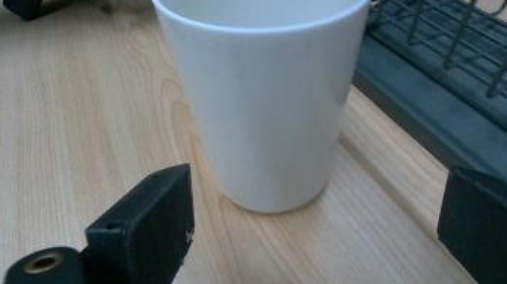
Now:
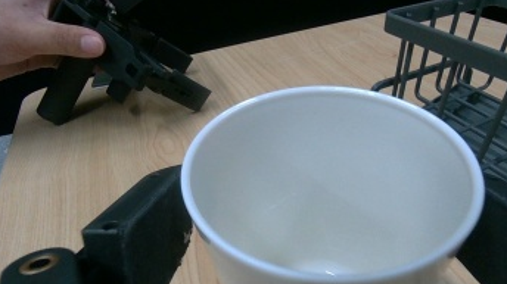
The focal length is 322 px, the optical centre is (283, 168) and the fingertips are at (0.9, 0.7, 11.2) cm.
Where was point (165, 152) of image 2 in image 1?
[140, 46]
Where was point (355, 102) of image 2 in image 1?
out of view
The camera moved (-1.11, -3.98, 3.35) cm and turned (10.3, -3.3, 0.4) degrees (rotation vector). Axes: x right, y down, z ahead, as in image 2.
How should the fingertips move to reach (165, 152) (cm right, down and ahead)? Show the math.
Same point in image 1: (140, 46)
Lens distortion: small
Corrected for the turn = (140, 46) rotated by (-10.3, 3.3, -0.4) degrees = (167, 111)
Parallax in y = 111 - 152 = -41 px
Pixels from centre = 111 - 168 = -57 px
Depth = (focal length × move down - pixels from centre × move ahead) / parallax = (322 × (-3.98) - (-57) × 3.35) / (-41) = (-1281.56 - (-190.95)) / (-41) = -1090.61 / (-41) = 26.6 cm
Right of the camera = (x - centre x) × depth / focal length = (165 - 283) × 26.6 / 322 = -9.7 cm
Down from the camera = (y - centre y) × depth / focal length = (152 - 168) × 26.6 / 322 = -1.3 cm
From the fingertips = (right, down, depth) - fingertips = (-9.7, -1.3, 26.6) - (0.9, 0.7, 11.2) = (-10.6, -2.0, 15.4) cm
If I closed now, would that point be between the fingertips? no
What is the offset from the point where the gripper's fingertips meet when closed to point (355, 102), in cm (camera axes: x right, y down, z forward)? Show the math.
Same point in image 1: out of view, so can't triangulate
Estimated depth ≈ 9.8 cm
Right of the camera = (x - centre x) × depth / focal length = (355 - 283) × 9.8 / 322 = 2.2 cm
Down from the camera = (y - centre y) × depth / focal length = (102 - 168) × 9.8 / 322 = -2.0 cm
From the fingertips = (right, down, depth) - fingertips = (2.2, -2.0, 9.8) - (0.9, 0.7, 11.2) = (1.3, -2.7, -1.4) cm
If I closed now, would that point be between the fingertips? no
